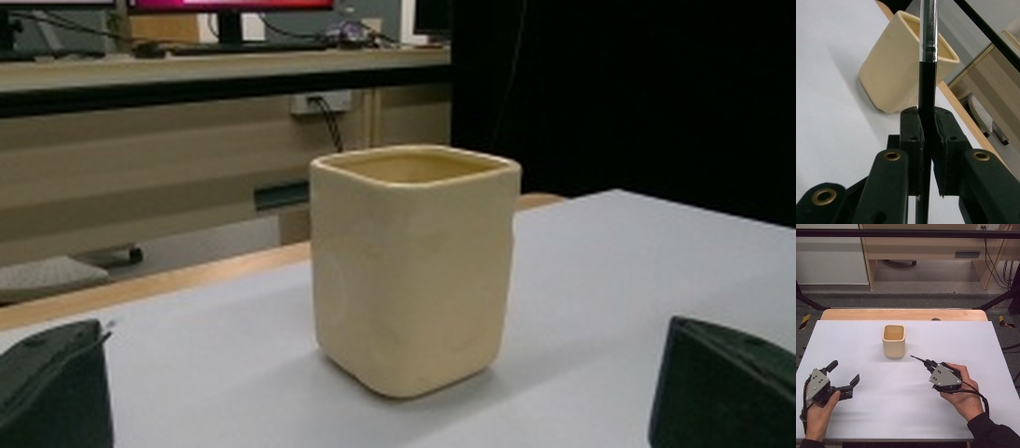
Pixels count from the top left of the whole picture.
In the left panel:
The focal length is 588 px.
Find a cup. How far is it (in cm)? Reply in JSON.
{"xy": [413, 268], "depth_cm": 25.5}
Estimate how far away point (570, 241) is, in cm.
50.4
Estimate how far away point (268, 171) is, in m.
1.56
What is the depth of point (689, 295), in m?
0.40
